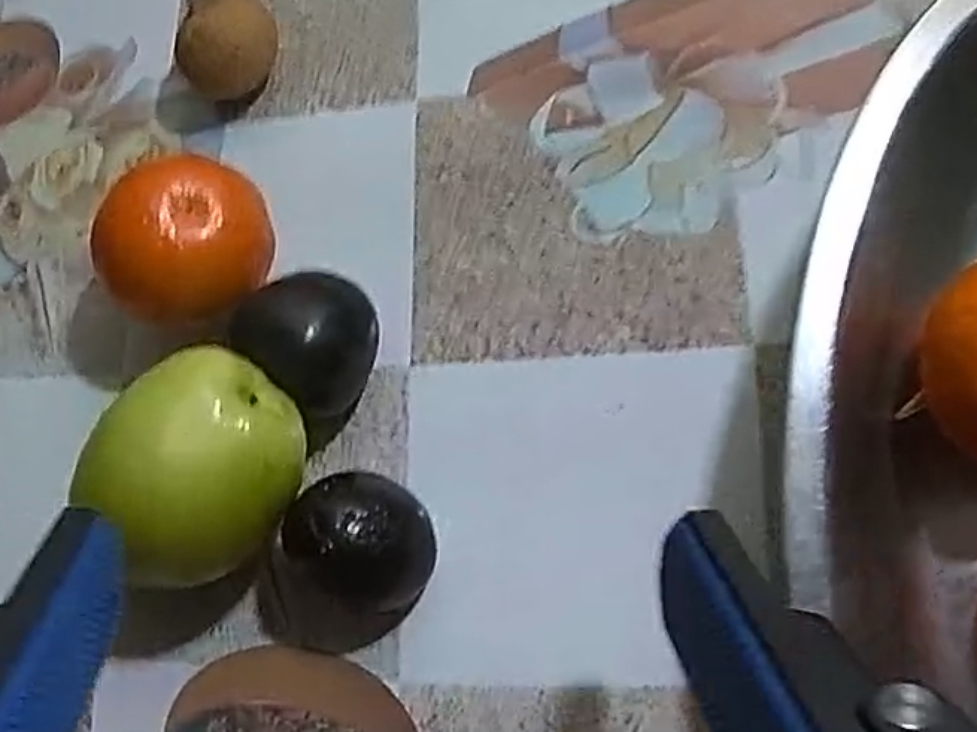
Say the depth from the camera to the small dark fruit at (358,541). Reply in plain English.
The depth at the small dark fruit at (358,541) is 15 cm.
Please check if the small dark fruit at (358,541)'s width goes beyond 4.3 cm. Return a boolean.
false
